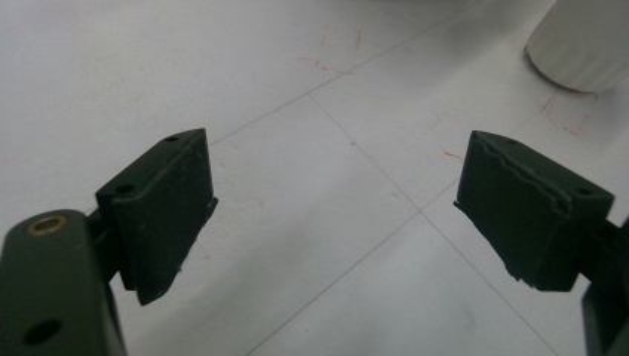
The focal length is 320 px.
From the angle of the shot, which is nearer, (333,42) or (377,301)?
(377,301)

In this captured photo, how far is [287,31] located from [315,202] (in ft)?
0.410

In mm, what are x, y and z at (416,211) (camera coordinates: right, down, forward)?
(51, 17, 161)

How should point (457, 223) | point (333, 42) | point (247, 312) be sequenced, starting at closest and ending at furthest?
1. point (247, 312)
2. point (457, 223)
3. point (333, 42)

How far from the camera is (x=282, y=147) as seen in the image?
0.563 feet

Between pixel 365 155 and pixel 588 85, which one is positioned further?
pixel 588 85

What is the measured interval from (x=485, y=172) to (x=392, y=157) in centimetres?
8.8

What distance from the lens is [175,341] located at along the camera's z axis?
0.408 feet

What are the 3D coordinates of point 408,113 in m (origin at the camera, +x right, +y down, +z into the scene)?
(0.056, -0.038, 0.191)

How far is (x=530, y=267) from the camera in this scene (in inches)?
2.98

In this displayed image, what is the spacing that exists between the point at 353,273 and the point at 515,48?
0.202 meters

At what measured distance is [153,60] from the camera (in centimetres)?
19.2

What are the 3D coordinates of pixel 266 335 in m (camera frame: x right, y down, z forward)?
(-0.019, 0.063, 0.128)

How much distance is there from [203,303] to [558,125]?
0.223 m

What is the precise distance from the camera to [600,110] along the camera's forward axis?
0.205 metres

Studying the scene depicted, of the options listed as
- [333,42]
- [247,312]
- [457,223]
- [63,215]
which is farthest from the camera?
[333,42]

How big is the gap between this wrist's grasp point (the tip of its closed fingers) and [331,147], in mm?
68

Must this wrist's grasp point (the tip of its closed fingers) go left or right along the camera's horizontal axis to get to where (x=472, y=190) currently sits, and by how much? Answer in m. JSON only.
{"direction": "right", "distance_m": 0.041}

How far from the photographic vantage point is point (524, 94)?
207 mm

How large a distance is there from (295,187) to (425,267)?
7.2 centimetres

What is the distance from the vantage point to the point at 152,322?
12.7 cm

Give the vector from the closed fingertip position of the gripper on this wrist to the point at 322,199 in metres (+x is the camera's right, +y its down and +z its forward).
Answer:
(-0.001, 0.015, 0.052)

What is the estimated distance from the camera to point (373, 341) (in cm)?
13.1

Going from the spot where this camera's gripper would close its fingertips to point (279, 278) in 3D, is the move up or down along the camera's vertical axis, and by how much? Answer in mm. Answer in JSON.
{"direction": "down", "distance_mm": 48}

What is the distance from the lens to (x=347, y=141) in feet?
0.582

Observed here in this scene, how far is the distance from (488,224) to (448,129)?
11.2 centimetres

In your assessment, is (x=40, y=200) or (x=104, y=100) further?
(x=104, y=100)
